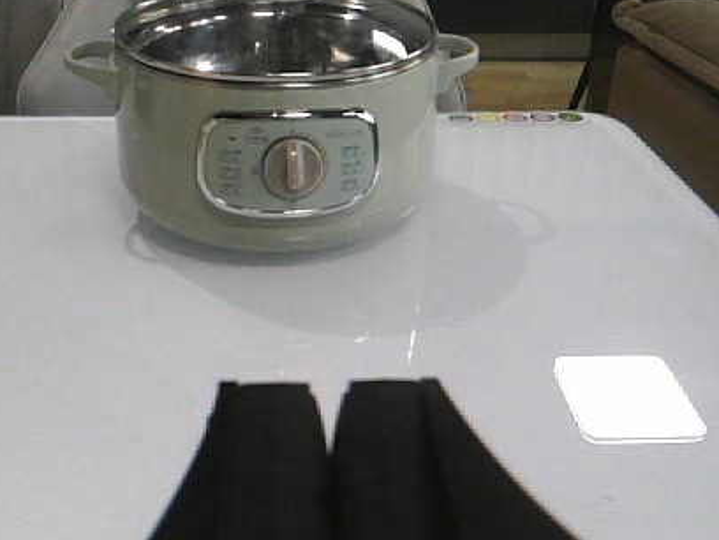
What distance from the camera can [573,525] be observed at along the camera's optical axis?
428mm

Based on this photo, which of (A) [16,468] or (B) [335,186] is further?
(B) [335,186]

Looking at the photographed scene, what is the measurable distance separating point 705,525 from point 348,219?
283 mm

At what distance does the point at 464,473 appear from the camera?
0.097 metres

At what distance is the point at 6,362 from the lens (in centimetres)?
51.5

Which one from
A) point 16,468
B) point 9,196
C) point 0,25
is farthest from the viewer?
point 0,25

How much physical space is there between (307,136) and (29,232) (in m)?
0.243

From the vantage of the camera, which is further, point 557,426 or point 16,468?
point 557,426

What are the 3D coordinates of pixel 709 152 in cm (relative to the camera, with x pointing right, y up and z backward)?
(55.8, 18.9, -141.4)

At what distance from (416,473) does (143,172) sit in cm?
53.2

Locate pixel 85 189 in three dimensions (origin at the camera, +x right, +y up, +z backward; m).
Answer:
(-0.228, 0.066, -0.711)

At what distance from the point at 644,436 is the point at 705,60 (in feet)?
3.663

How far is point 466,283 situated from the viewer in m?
0.614

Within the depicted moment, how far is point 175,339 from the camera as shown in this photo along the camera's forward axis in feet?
1.778

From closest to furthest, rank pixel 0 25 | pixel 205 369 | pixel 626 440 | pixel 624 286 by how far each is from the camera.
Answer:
1. pixel 626 440
2. pixel 205 369
3. pixel 624 286
4. pixel 0 25

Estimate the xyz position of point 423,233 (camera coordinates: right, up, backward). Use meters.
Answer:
(0.050, 0.028, -0.671)

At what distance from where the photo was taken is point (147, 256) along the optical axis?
0.625 m

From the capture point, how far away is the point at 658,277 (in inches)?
24.78

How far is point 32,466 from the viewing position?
17.50 inches

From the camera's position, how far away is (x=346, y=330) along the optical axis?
1.829 ft

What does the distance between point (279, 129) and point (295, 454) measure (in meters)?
0.461

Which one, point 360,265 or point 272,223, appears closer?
point 272,223

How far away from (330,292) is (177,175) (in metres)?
0.131
